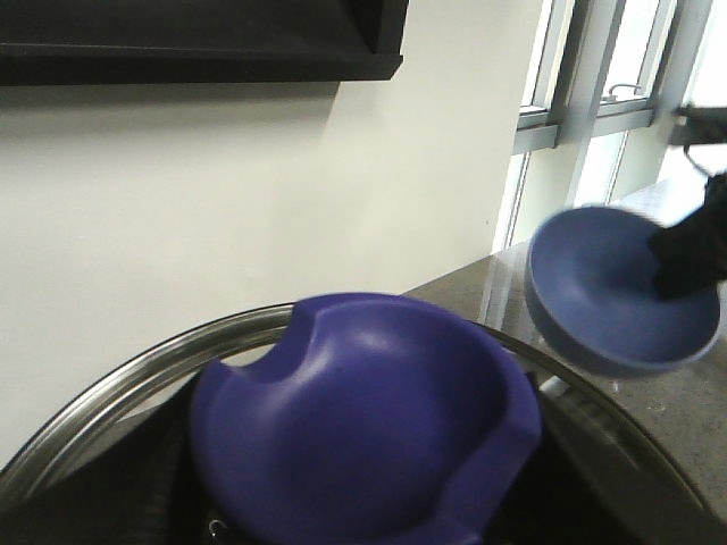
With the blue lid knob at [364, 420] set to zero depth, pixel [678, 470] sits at 0.076m.
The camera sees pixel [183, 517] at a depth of 0.075m.
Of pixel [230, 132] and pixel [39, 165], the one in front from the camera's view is pixel [39, 165].
